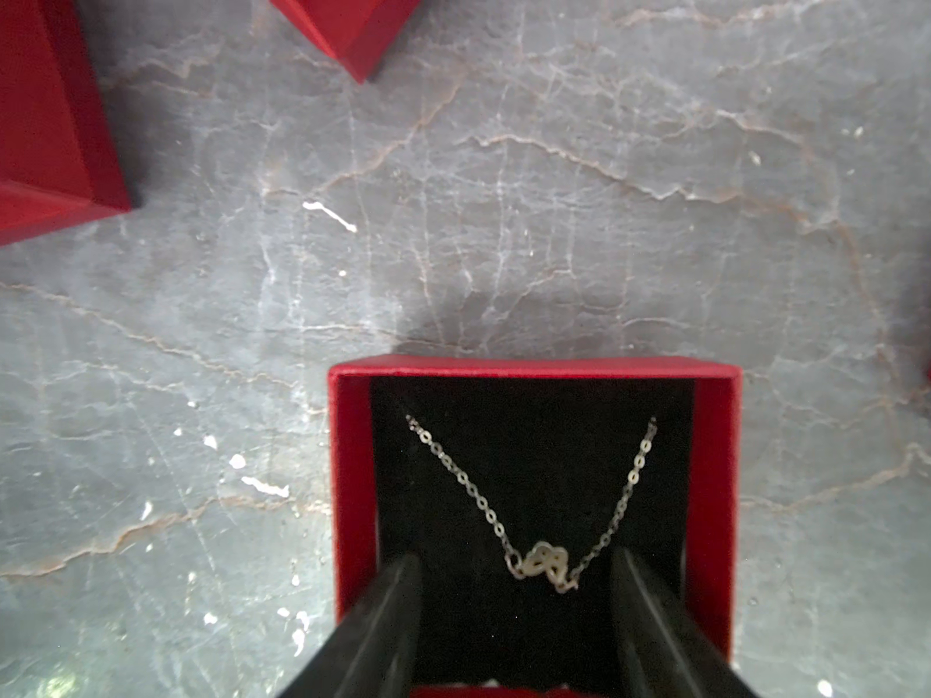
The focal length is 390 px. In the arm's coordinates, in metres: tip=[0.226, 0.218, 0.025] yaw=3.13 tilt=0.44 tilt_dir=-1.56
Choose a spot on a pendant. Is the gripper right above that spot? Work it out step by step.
Pendant: at (542, 561)
Spot straight below the gripper: (518, 541)
Error right in the picture ≈ 0.006 m
Error up in the picture ≈ -0.005 m
Picture right, in the arm's axes = (cos(yaw), sin(yaw)) = (cos(3.13), sin(3.13)) = (-1.000, 0.012)
Picture up, in the arm's axes = (-sin(yaw), cos(yaw)) = (-0.012, -1.000)
Move = error right × picture right + error up × picture up = 0.006 × (-1.000, 0.012) + (-0.005) × (-0.012, -1.000) = (-0.006, 0.005) m
Target = tip + move = (0.226, 0.218) + (-0.006, 0.005) = (0.220, 0.223) m
Distance to move = √((-0.006)² + 0.005²) = 0.008 m
Lined up (within 0.02 m)? 0.008 < 0.02, so yes
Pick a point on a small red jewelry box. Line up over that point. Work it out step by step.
Small red jewelry box: at (354, 484)
Spot straight below the gripper: (518, 541)
Error right in the picture ≈ -0.041 m
Error up in the picture ≈ 0.019 m
Picture right, in the arm's axes = (cos(yaw), sin(yaw)) = (cos(3.13), sin(3.13)) = (-1.000, 0.012)
Picture up, in the arm's axes = (-sin(yaw), cos(yaw)) = (-0.012, -1.000)
Move = error right × picture right + error up × picture up = -0.041 × (-1.000, 0.012) + 0.019 × (-0.012, -1.000) = (0.041, -0.019) m
Target = tip + move = (0.226, 0.218) + (0.041, -0.019) = (0.267, 0.199) m
Distance to move = √(0.041² + (-0.019)²) = 0.045 m
Lined up already (within 0.02 m)? 0.045 ≥ 0.02, so no
